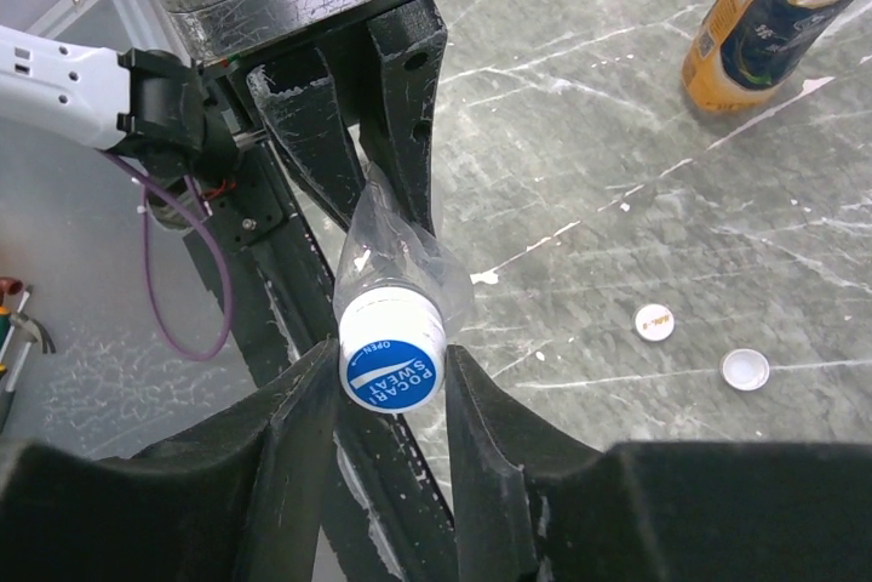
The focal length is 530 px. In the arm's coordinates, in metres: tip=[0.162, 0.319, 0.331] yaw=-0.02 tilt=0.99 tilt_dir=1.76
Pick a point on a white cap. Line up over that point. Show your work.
White cap: at (391, 321)
Going straight down, the gripper lands at: (389, 354)
Error right in the picture ≈ 0.002 m
Error up in the picture ≈ 0.009 m
Picture right, in the arm's axes = (cos(yaw), sin(yaw)) = (cos(-0.02), sin(-0.02)) = (1.000, -0.020)
Picture up, in the arm's axes = (-sin(yaw), cos(yaw)) = (0.020, 1.000)
Move = error right × picture right + error up × picture up = 0.002 × (1.000, -0.020) + 0.009 × (0.020, 1.000) = (0.002, 0.009) m
Target = tip + move = (0.162, 0.319) + (0.002, 0.009) = (0.164, 0.328) m
Distance to move = √(0.002² + 0.009²) = 0.009 m
Lined up before the move (within 0.02 m)? 0.009 < 0.02, so yes
